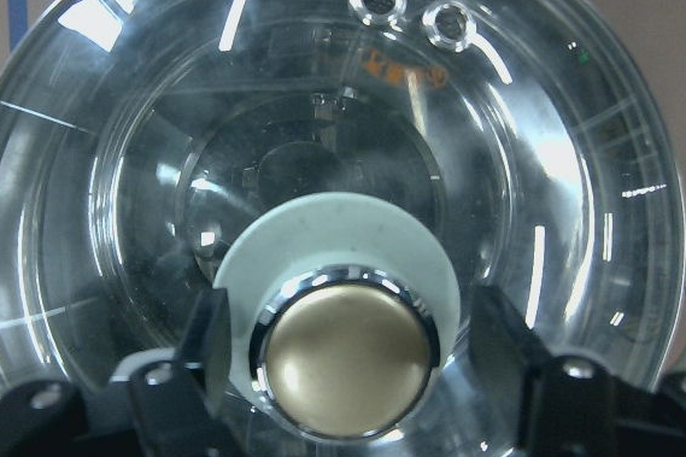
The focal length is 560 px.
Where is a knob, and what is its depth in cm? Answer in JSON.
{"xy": [347, 364], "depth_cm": 12.9}
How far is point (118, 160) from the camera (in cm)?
23.4
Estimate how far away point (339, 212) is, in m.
0.15
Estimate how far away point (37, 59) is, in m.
0.17
